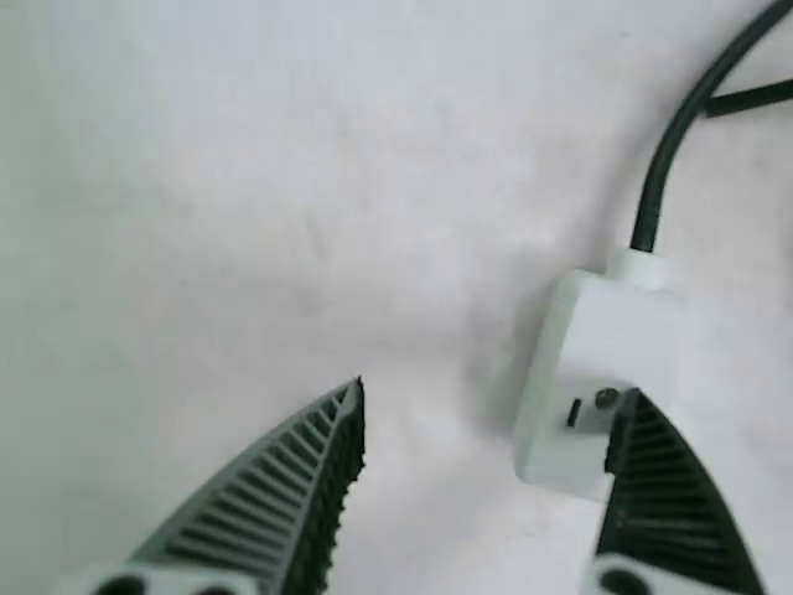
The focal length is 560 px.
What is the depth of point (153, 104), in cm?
11.6
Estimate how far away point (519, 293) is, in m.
0.12
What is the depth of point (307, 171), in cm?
11.8
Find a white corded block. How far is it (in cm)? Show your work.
Location: (612, 329)
Endpoints: (572, 492), (635, 252)
Apparent span = √((635 − 572)² + (492 − 252)²) = 248 px
Physical span ≈ 5.3 cm
Depth = focal length × physical span / apparent span = 560 × 5.3 / 248 = 12.0 cm
